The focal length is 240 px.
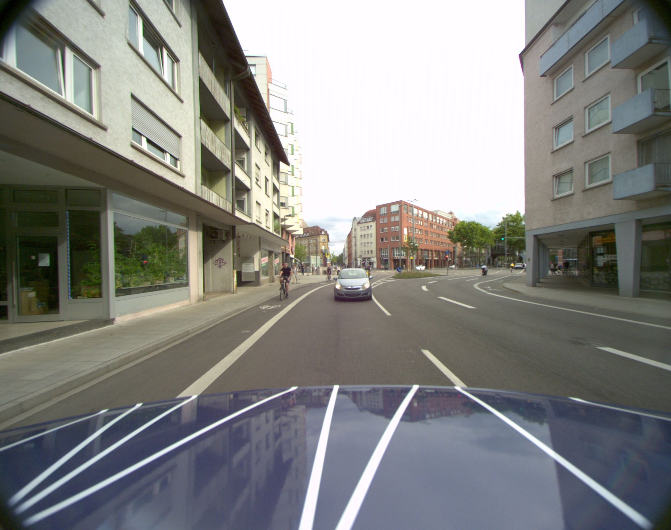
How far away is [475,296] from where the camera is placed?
11742mm

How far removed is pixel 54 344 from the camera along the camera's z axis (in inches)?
183

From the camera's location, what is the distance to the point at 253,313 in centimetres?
888

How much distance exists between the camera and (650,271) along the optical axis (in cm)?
1486

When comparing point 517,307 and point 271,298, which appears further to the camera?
point 271,298

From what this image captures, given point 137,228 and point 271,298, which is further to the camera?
point 271,298

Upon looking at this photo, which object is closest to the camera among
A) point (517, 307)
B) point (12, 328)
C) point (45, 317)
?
point (12, 328)

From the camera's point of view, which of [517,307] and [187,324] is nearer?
[187,324]

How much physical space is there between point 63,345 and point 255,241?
13374mm

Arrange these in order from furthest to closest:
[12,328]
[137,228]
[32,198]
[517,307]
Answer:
[137,228]
[517,307]
[32,198]
[12,328]

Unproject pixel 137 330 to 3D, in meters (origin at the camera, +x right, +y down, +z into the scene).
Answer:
(-5.02, 1.59, 5.93)

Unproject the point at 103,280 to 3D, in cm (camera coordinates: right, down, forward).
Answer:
(-567, 32, 574)

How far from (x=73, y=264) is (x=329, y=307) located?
10.4 metres

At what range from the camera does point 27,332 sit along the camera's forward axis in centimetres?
525

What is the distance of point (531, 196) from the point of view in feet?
50.5

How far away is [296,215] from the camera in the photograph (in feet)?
116

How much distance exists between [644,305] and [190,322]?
1606 cm

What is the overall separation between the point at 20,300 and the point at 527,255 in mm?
22656

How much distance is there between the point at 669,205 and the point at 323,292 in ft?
50.8

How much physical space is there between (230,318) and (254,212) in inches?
424

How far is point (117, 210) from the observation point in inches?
240

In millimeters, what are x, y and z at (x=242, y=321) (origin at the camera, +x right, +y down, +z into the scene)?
(-2955, 1694, 7403)

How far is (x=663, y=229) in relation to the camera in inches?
513
